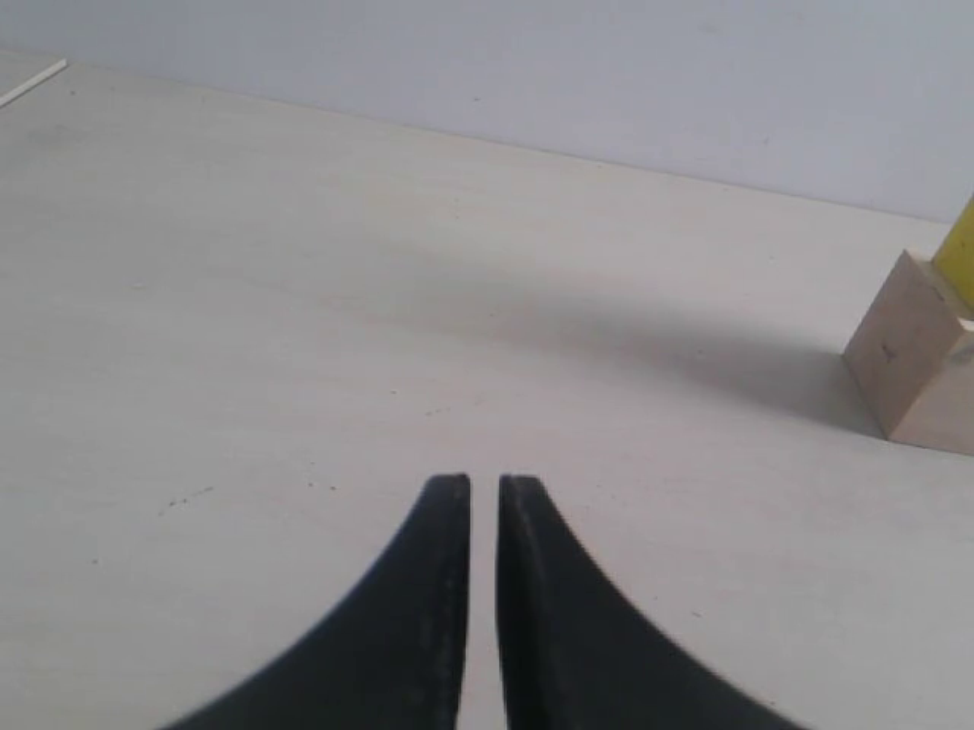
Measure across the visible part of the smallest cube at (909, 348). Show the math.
Physical size ≈ 10.6 cm
Opposite edges: (909, 253), (909, 443)
Apparent size = 443 - 253 = 190 px
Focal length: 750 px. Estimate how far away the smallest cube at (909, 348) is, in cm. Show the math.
Depth = focal length × physical size / apparent size = 750 × 10.6 / 190 = 41.8 cm
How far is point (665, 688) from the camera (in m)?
0.07
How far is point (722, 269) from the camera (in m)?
0.54
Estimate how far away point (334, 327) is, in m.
0.42
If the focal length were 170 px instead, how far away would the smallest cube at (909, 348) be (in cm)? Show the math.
Depth = focal length × physical size / apparent size = 170 × 10.6 / 190 = 9.5 cm
